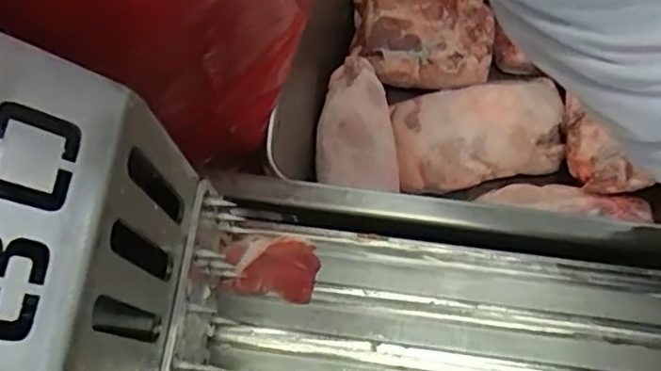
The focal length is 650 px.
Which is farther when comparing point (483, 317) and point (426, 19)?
point (426, 19)

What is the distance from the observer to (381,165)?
1165 mm

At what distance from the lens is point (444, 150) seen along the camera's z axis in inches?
48.96

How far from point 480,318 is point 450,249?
0.060 m

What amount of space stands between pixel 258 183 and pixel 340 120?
0.613m

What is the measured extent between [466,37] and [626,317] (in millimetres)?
872

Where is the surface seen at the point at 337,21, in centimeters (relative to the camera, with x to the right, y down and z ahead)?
(1.5, -35.1, 138.0)

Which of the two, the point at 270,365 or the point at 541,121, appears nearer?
the point at 270,365

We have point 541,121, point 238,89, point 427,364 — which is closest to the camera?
point 427,364

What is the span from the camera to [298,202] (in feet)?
1.810

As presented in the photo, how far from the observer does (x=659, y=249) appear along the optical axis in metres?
0.557

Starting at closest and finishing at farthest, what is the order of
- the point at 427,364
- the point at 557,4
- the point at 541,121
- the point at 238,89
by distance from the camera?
the point at 557,4 → the point at 427,364 → the point at 238,89 → the point at 541,121

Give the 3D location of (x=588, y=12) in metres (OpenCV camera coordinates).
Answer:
(0.095, -0.063, 0.237)

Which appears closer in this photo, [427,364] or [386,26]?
[427,364]

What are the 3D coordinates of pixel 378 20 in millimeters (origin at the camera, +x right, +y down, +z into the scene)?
(97, -336, 1314)

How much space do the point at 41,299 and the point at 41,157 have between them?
57mm

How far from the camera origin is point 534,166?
124.1 cm

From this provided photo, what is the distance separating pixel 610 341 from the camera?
0.506m

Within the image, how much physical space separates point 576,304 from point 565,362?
46 millimetres

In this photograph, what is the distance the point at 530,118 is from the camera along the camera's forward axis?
121.7 centimetres

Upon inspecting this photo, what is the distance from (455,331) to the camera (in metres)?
0.506

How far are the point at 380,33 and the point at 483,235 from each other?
848 millimetres

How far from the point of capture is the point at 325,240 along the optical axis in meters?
0.530
